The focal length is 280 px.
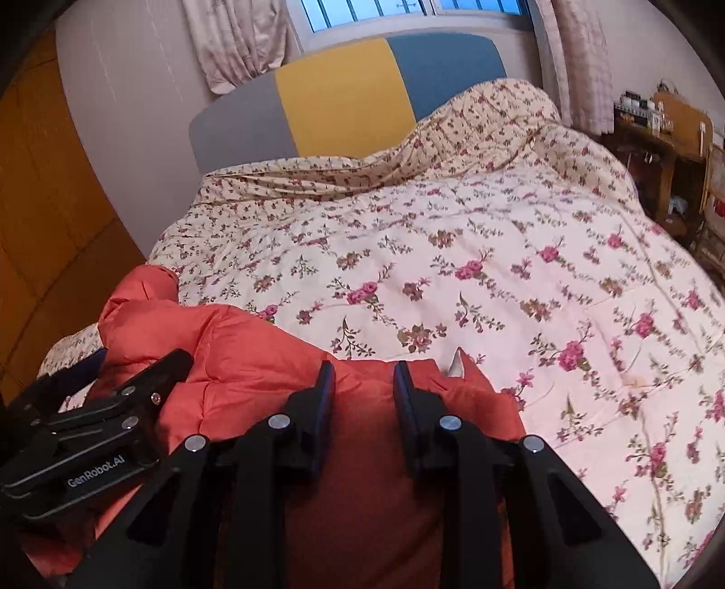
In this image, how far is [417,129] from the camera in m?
0.695

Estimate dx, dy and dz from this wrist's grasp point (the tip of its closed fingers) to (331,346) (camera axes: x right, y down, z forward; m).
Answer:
(-0.027, 0.000, 0.100)

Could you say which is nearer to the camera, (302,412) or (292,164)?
(302,412)

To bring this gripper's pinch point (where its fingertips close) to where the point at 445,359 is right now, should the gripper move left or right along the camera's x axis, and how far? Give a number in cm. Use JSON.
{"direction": "right", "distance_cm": 5.9}

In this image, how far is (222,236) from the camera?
668mm

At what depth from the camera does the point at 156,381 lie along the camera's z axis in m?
0.099

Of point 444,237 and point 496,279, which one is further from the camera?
point 444,237

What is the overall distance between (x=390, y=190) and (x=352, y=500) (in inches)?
23.08

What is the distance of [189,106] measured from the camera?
84.7cm

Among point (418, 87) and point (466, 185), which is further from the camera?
point (418, 87)

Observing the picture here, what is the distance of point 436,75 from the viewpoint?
2.091ft

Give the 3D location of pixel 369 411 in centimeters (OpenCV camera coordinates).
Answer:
(0.3, 4.5, 11.0)

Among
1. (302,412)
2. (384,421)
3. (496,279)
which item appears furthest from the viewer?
(496,279)

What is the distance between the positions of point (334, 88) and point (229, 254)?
0.610 m

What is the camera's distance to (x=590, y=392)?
0.134 meters

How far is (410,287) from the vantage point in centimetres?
24.7

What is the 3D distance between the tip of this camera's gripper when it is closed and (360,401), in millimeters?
16

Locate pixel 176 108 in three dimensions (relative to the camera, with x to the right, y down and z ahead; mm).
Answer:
(-876, -916, 837)

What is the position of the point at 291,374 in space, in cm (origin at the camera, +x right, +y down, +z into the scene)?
(-3.3, 3.3, 12.2)

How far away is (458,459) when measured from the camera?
0.201ft

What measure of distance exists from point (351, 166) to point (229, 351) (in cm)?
72.2

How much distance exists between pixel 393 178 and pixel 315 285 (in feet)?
1.942

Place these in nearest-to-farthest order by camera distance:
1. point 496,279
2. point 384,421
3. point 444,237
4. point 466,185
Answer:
point 384,421 < point 496,279 < point 444,237 < point 466,185

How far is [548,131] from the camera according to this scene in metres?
0.566

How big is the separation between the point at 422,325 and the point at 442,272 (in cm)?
6.3

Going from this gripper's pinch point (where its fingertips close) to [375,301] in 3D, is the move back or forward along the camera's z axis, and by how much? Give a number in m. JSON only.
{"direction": "forward", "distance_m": 0.120}

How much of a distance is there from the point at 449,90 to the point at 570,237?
73.8cm
